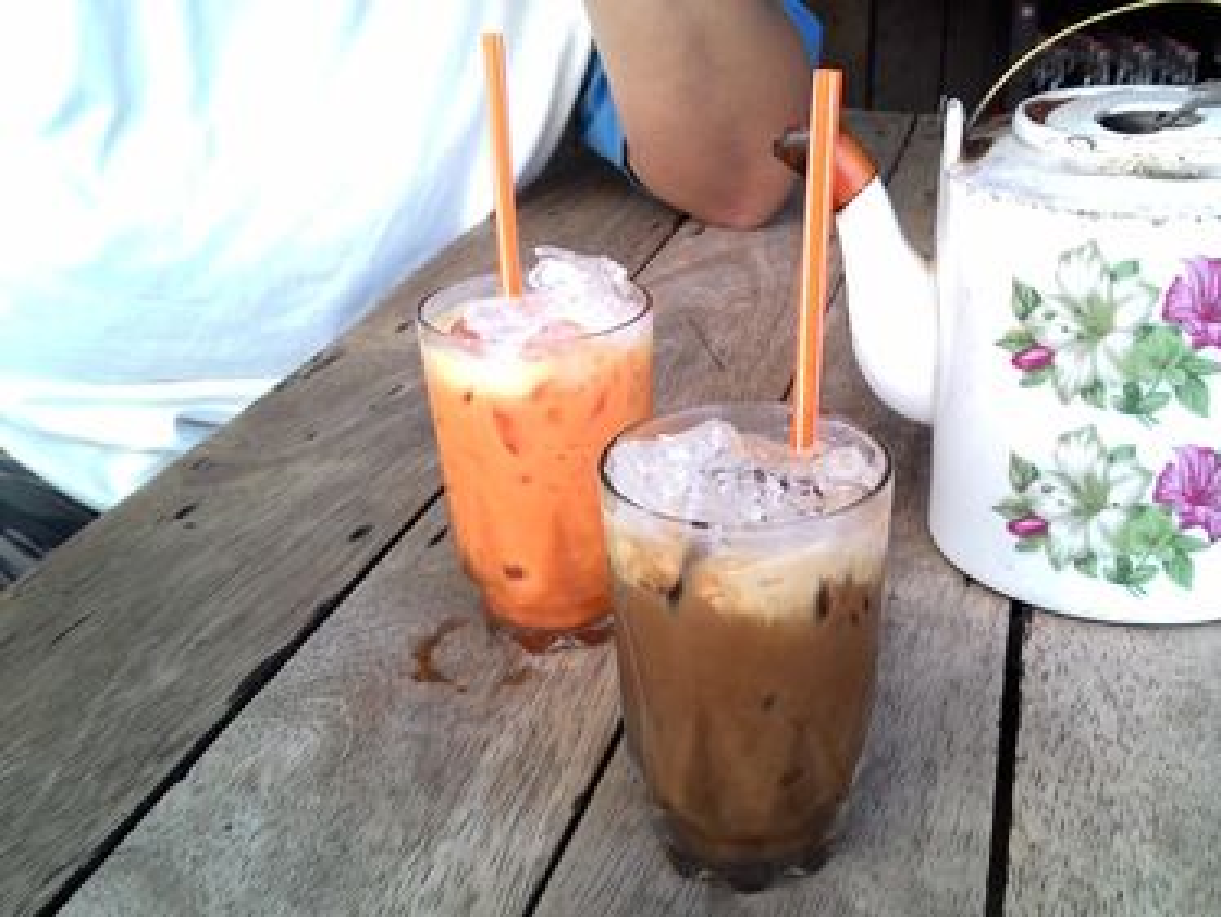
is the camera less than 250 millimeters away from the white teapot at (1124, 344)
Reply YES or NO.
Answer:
NO
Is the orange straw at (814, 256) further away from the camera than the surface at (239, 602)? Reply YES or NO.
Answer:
NO
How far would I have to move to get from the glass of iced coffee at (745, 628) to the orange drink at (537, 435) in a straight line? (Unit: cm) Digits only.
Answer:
12.4
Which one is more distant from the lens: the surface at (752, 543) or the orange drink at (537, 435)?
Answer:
orange drink at (537, 435)
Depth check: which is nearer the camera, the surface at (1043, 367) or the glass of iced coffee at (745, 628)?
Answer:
glass of iced coffee at (745, 628)
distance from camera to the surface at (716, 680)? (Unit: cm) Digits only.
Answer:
53.0
